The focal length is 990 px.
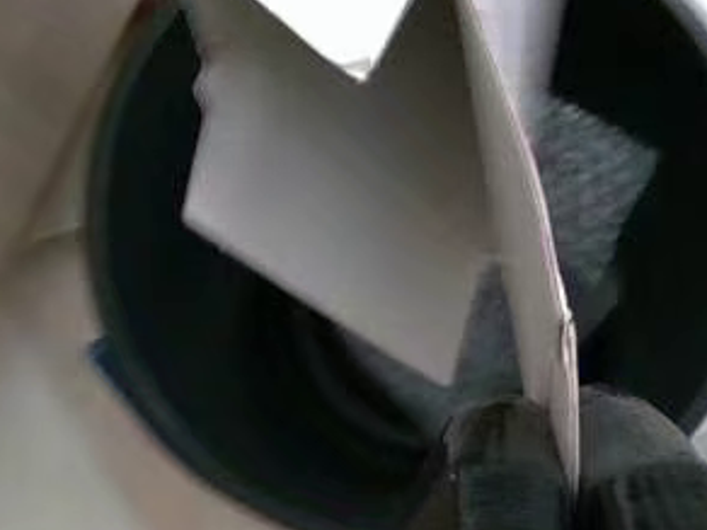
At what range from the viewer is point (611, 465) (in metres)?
0.071

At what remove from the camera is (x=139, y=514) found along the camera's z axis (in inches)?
27.53

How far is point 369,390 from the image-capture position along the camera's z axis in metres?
0.657

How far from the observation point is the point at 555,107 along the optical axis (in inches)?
18.09

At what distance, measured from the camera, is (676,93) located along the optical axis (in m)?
0.438

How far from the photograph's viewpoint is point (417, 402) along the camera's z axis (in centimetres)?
62.0

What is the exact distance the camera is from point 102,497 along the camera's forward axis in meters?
0.705

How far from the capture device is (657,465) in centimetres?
7.0
